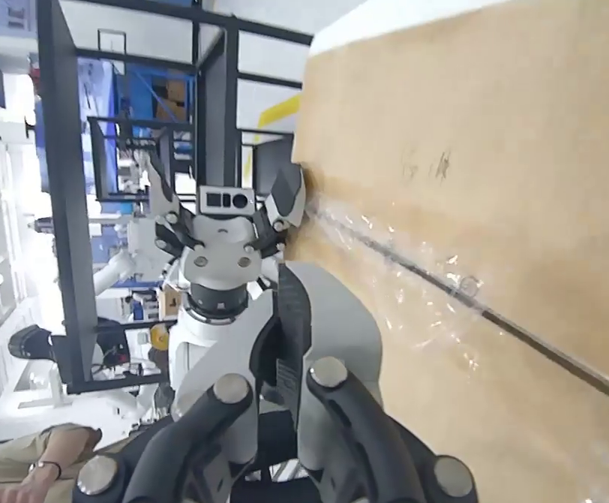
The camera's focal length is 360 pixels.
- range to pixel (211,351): 9.3 centimeters
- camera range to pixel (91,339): 81.8 centimeters
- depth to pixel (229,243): 32.4 centimeters
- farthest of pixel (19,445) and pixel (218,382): Pixel (19,445)
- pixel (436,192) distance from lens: 18.5 centimeters
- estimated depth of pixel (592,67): 12.1 centimeters
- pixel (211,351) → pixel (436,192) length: 14.1 centimeters
